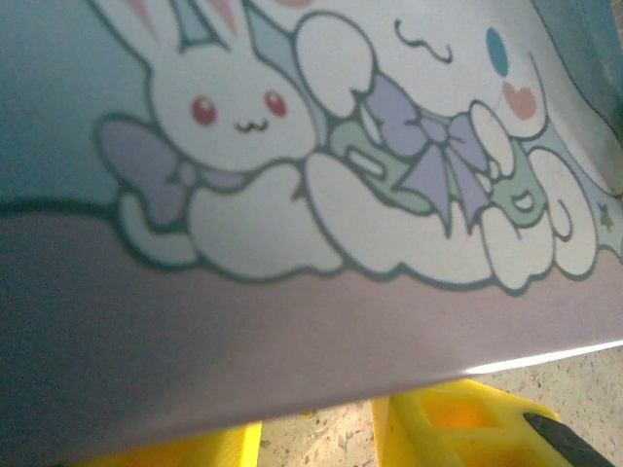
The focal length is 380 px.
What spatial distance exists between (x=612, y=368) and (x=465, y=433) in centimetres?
22.9

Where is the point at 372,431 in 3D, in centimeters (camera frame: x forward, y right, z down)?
(11.8, 1.9, 6.2)

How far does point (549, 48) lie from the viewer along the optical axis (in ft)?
0.222

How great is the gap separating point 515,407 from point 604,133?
5.4cm

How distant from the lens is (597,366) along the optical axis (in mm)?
210

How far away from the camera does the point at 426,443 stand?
55 mm

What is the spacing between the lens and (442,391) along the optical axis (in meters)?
0.069

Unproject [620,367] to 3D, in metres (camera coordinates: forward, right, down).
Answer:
(0.225, 0.186, 0.081)

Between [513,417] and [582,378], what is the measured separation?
0.182 meters

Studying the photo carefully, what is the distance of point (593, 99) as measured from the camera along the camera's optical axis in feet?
0.241

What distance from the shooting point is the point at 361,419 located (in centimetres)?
11.6

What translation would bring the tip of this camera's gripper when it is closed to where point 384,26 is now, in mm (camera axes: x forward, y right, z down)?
(-48, 8, -59)

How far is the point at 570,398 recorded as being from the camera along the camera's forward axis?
0.187m

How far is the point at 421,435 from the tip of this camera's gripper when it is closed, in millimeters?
40

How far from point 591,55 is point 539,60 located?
0.027m

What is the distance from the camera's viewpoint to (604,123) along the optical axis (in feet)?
0.240

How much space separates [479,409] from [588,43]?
0.260 feet

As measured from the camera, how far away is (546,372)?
18.0 cm

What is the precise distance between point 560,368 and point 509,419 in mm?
162

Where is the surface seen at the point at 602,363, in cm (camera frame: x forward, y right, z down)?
(21.4, 16.6, 7.4)
